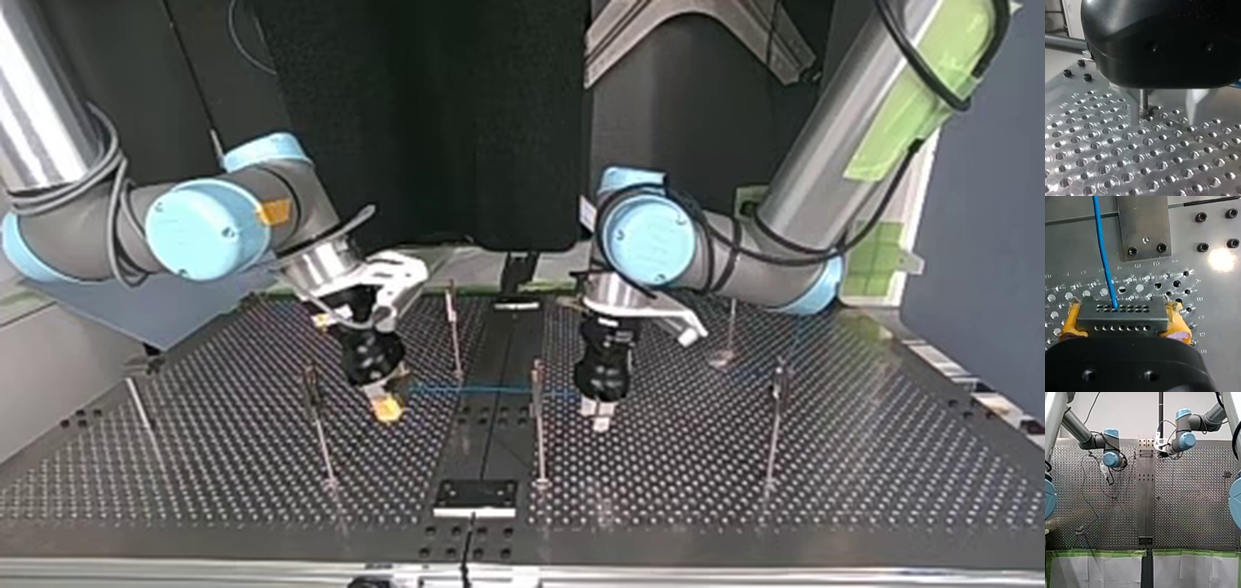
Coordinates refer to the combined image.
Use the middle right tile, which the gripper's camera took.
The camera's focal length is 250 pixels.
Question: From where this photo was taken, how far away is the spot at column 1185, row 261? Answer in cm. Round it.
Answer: 29

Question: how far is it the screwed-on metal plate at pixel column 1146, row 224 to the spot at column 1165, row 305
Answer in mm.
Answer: 174

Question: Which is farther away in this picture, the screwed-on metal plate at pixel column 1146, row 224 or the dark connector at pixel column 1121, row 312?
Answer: screwed-on metal plate

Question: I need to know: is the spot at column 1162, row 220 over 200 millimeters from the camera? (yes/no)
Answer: Yes

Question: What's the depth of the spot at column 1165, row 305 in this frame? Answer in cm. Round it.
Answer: 13

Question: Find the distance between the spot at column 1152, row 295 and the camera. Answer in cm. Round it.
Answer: 29

